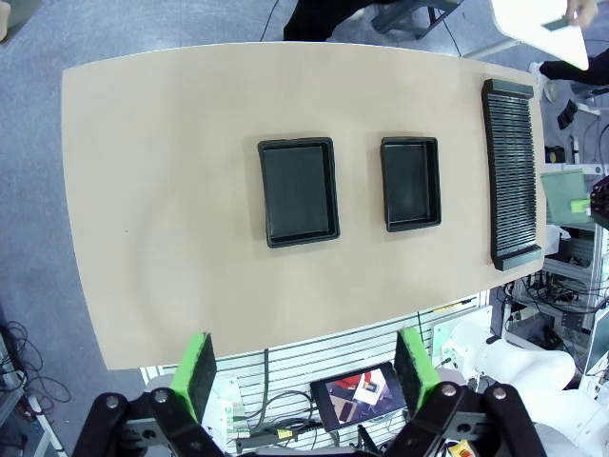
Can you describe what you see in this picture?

Two empty black trays and a long black ribbed rack sit on a tan tabletop, with green-and-black gripper fingers at the bottom edge and cables and equipment around the table.

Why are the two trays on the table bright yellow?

The two trays aren't yellow; they're black.

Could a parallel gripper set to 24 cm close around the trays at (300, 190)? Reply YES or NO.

YES.

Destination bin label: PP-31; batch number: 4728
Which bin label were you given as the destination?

PP-31

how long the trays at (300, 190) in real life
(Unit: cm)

19.0 cm.

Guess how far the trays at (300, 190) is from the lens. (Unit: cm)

63.9 cm.

